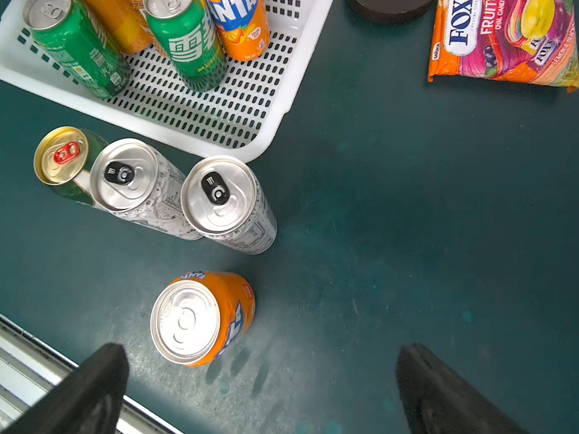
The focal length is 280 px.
Prompt: To widen the gap from the green can located at (67, 30), which vertical direction should the gripper move in the picture?
Response: down

Prompt: Moving the green can located at (67, 30) toward the white perforated basket located at (227, 119): up or down, as seen in the picture?
Response: down

Prompt: Quick one: is the green can located at (67, 30) right or left of the gripper in the frame?
Response: left

Prompt: Which side of the green can located at (67, 30) is the drink can located at (204, 308) on in the image, left or right?
Response: right

Prompt: Toward which side of the picture must the white perforated basket located at (227, 119) be pushed to come into line with the gripper?
Response: right

Prompt: The drink can located at (204, 308) stays where it is. Does the green can located at (67, 30) need to move up or down in the image to get there?
Response: down

